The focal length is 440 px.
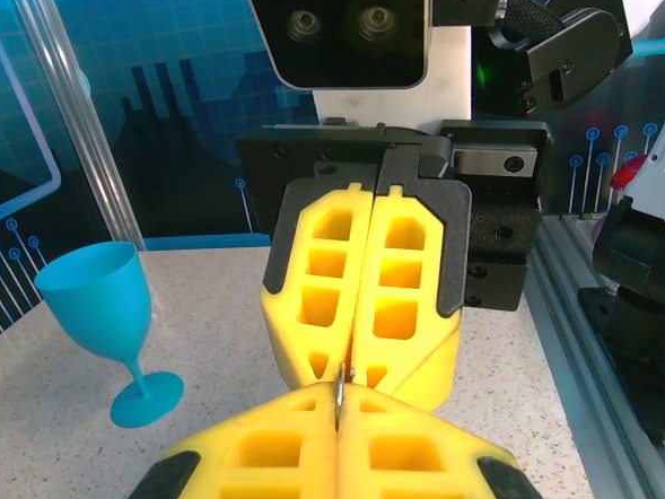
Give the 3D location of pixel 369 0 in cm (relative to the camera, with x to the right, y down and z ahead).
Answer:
(0.9, -5.7, 10.0)

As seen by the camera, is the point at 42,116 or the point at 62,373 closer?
the point at 62,373

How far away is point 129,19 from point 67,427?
579 mm

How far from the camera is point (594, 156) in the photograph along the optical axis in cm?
64.1

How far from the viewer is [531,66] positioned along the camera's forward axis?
0.194 meters

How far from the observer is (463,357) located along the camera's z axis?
0.453 metres

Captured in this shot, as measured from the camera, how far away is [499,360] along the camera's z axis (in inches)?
17.38

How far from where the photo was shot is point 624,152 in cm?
63.1

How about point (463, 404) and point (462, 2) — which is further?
point (463, 404)

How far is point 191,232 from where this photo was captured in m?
0.839

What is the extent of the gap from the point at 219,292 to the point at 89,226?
12.88 inches

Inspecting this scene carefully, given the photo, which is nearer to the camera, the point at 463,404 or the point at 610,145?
the point at 463,404

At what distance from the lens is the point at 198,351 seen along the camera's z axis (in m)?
0.521

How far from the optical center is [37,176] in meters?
0.680

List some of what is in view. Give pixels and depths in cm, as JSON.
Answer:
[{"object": "turquoise plastic goblet", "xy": [107, 317], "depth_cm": 37.0}]

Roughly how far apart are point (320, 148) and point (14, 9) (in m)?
0.761

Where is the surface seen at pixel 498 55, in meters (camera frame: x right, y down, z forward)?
(0.077, -0.089, 0.201)

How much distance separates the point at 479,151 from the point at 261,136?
71 mm
